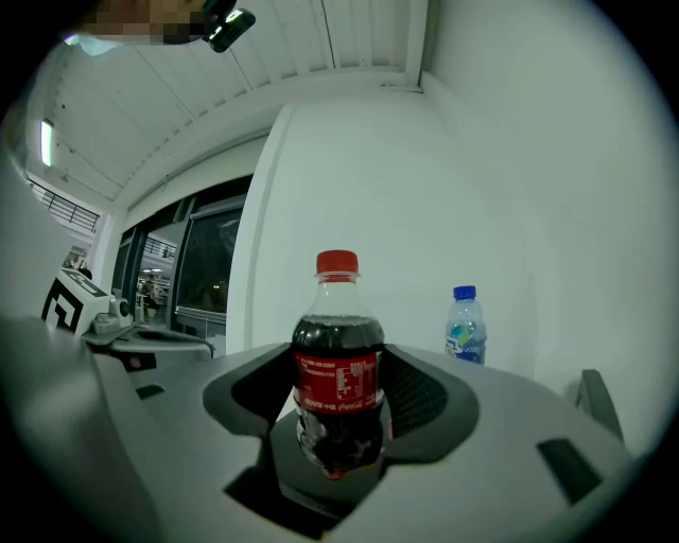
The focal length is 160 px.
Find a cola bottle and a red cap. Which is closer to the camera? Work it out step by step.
Cola bottle: pixel (340, 392), depth ≈ 7.2 cm
Red cap: pixel (337, 263), depth ≈ 9.7 cm
Compare the depths: 7.2 < 9.7
Closer to the camera: cola bottle
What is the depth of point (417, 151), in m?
0.560
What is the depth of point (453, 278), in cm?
43.5
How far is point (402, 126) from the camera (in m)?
0.608
